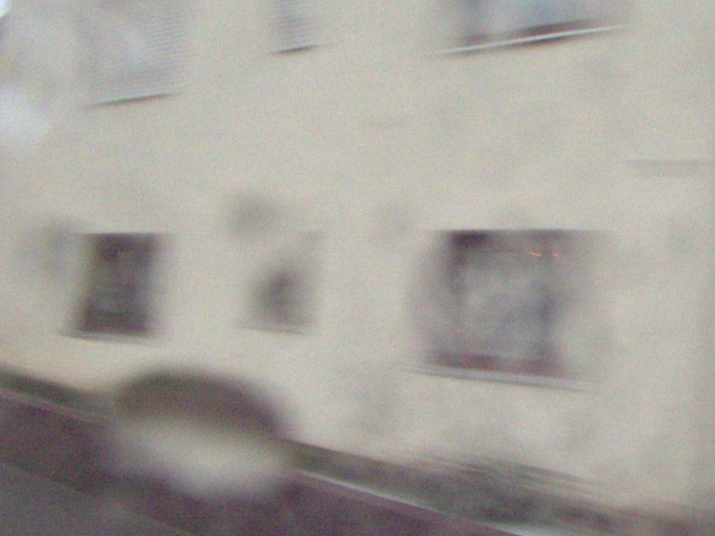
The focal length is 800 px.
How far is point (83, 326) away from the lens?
32.0 ft

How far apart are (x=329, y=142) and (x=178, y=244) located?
215 cm

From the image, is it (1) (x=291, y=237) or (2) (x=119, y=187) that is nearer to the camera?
(1) (x=291, y=237)

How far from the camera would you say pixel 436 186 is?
665cm

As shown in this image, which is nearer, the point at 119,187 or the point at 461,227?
the point at 461,227

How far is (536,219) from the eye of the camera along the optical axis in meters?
5.99

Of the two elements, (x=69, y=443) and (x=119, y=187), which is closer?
(x=69, y=443)

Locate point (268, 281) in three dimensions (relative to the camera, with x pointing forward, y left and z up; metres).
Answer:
(7.96, 0.82, -0.13)

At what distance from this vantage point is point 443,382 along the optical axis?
20.8 feet

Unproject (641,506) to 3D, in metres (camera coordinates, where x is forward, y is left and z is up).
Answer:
(5.14, -1.95, -1.57)

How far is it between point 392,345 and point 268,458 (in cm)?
156

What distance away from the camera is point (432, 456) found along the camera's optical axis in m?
6.34

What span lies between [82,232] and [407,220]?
4.68m

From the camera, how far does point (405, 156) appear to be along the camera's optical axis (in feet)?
22.5

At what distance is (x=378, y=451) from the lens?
6676 millimetres

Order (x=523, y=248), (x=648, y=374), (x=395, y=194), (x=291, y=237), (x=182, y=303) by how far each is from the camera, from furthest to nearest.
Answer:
1. (x=182, y=303)
2. (x=291, y=237)
3. (x=395, y=194)
4. (x=523, y=248)
5. (x=648, y=374)

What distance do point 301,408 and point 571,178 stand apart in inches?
124

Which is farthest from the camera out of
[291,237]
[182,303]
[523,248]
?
[182,303]

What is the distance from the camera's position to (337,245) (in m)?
7.27

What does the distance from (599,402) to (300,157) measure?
11.9 ft

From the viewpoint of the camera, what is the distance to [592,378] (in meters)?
5.53

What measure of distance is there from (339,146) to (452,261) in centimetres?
150

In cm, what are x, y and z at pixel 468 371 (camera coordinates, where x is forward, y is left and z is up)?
(629, -89, -79)
